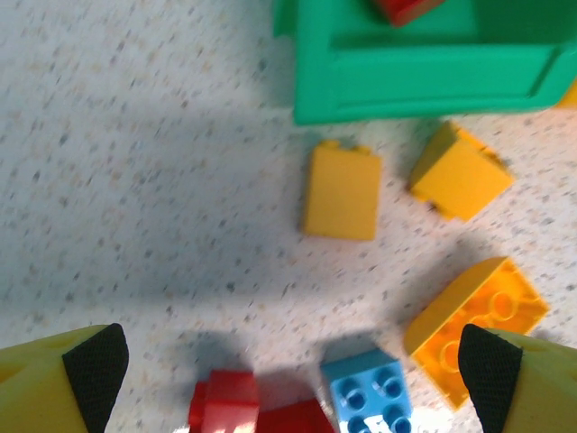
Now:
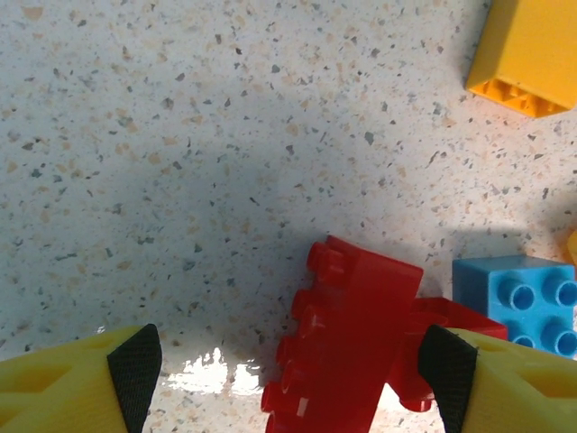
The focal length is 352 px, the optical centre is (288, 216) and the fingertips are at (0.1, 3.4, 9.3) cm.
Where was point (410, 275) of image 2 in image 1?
[247, 412]
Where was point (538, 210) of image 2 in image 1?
[382, 309]
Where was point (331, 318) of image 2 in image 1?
out of view
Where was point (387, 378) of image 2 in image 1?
out of view
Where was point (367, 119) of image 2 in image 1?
[226, 274]
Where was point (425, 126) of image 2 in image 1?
[273, 268]
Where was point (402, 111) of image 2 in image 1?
[253, 261]
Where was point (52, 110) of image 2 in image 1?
out of view
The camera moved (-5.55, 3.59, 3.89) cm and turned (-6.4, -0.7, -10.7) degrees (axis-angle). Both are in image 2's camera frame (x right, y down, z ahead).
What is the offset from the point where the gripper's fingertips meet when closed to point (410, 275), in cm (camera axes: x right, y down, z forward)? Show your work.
Same point in image 1: (247, 412)
Lens distortion: small
With the camera's turn undone = (247, 412) rotated by (6.4, 0.7, 10.7) degrees = (223, 353)
Shift in x = 223 - 410 = -187 px
Pixels from centre = 223 - 288 = -65 px
Depth = (focal length * move right - pixels from centre * move ahead) / shift = (352 * (-5.55) - (-65) * 3.89) / (-187) = (-1953.6 - (-252.85)) / (-187) = -1700.75 / (-187) = 9.1 cm
Right of the camera = (x - centre x) * depth / focal length = (410 - 288) * 9.1 / 352 = 3.2 cm
Down from the camera = (y - centre y) * depth / focal length = (275 - 216) * 9.1 / 352 = 1.5 cm
From the fingertips = (right, down, depth) - fingertips = (3.2, 1.5, 9.1) - (0.1, 3.4, 9.3) = (3.1, -1.9, -0.2) cm
Between the fingers? maybe
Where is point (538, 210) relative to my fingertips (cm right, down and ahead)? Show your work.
Same point in image 1: (382, 309)
Lens distortion: small
With the camera's turn undone = (382, 309) rotated by (6.4, 0.7, 10.7) degrees = (369, 284)
Shift in x = 369 - 538 = -169 px
Pixels from centre = 369 - 288 = 81 px
Depth = (focal length * move right - pixels from centre * move ahead) / shift = (352 * (-5.55) - 81 * 3.89) / (-169) = (-1953.6 - 315.09) / (-169) = -2268.69 / (-169) = 13.4 cm
Right of the camera ~ 9.7 cm
Down from the camera ~ -0.2 cm
From the fingertips = (right, down, depth) - fingertips = (9.7, -0.2, 13.4) - (0.1, 3.4, 9.3) = (9.6, -3.6, 4.1) cm
Between the fingers? no
